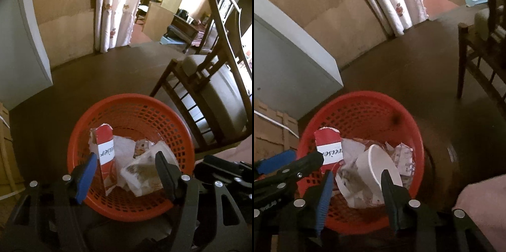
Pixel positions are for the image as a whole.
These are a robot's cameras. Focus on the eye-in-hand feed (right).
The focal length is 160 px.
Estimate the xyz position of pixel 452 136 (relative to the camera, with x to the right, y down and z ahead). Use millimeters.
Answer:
(351, 42, 691)

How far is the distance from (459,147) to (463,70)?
13.37 inches

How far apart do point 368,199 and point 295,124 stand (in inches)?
42.92

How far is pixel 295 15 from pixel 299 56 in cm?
42.7

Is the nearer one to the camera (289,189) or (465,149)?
(289,189)

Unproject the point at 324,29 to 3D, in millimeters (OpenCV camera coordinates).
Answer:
(-397, -762, 974)

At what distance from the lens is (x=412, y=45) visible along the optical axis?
1062mm

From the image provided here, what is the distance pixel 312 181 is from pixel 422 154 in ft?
0.62

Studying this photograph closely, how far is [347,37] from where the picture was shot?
43.91 inches

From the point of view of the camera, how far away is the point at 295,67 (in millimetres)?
764

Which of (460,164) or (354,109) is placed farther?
(460,164)

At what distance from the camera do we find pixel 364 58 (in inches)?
46.48

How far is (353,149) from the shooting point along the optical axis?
0.841 ft

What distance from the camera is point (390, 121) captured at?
0.25 meters

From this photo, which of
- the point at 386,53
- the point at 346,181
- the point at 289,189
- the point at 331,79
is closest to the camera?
the point at 289,189

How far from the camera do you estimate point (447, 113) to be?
29.20 inches

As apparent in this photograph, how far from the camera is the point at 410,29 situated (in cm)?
117.5
